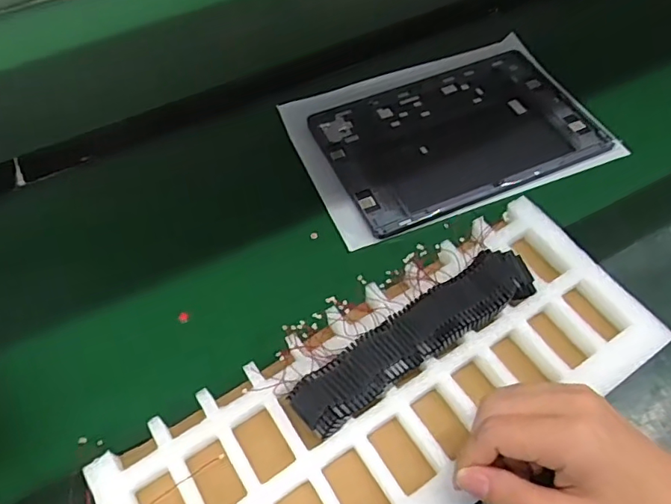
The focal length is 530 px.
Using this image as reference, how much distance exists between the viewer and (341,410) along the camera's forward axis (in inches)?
12.97

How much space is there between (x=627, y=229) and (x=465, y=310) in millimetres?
219

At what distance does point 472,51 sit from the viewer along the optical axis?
0.58m

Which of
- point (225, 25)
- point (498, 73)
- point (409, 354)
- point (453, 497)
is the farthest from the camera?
point (225, 25)

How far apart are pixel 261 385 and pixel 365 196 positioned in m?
0.21

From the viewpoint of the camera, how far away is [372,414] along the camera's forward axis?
0.35 metres

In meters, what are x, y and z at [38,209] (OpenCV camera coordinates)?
(-0.287, -0.041, 0.510)

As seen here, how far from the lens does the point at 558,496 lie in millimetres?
280

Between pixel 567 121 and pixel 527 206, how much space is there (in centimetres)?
16.0

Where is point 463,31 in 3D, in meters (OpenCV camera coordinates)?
(0.150, -0.258, 0.621)

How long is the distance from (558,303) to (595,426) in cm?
11.8

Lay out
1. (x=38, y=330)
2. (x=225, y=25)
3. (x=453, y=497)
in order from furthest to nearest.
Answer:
(x=225, y=25), (x=38, y=330), (x=453, y=497)

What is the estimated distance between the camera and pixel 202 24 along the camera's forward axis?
70.5 centimetres

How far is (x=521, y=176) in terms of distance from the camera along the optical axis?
0.48 meters

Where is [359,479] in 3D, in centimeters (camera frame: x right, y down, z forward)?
(1.5, 14.6, 33.9)

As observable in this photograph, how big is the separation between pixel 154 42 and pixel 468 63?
41.9 centimetres

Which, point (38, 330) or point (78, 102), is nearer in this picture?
point (38, 330)

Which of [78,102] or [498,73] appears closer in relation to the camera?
[498,73]

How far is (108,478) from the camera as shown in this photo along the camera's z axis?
0.33 metres

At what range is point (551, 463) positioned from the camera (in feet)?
0.92

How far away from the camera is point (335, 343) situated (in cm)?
35.9

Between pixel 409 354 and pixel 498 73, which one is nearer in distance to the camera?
pixel 409 354

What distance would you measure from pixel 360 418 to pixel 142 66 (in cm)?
59.4
